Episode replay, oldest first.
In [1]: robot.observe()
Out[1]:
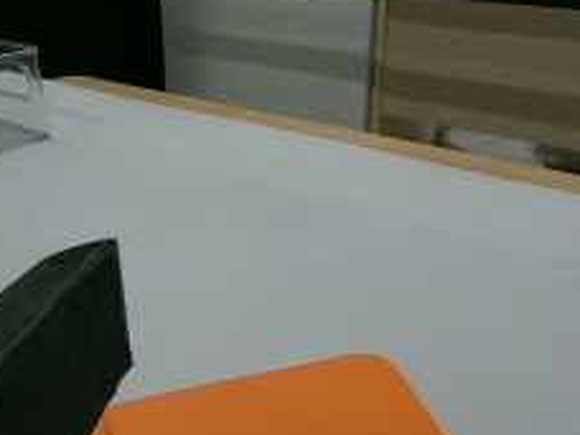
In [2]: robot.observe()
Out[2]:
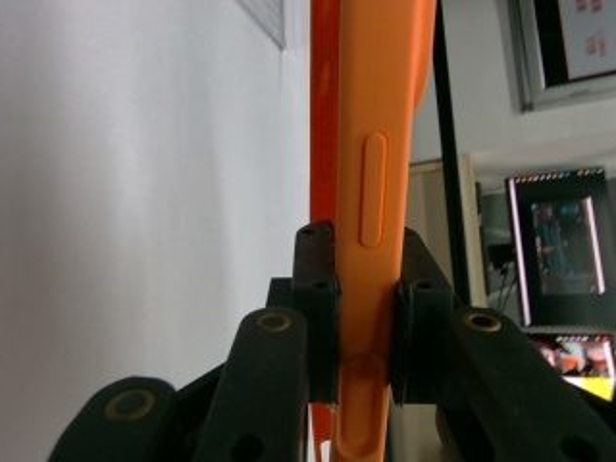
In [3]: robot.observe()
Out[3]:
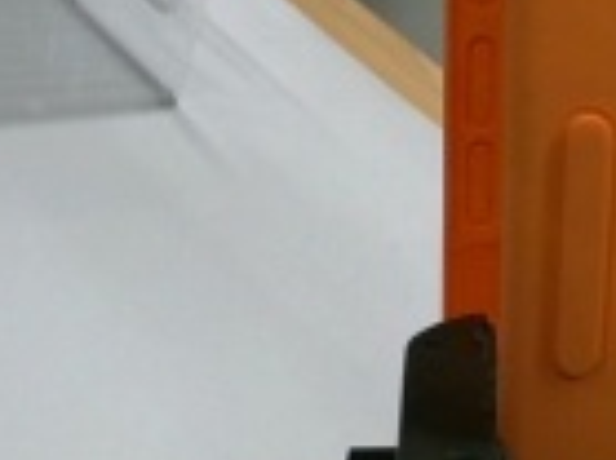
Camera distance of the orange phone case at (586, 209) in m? 0.07 meters
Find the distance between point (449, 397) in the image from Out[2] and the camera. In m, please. 0.07 meters
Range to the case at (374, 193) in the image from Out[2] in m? 0.07 meters
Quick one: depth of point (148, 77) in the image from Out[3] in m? 0.41 meters
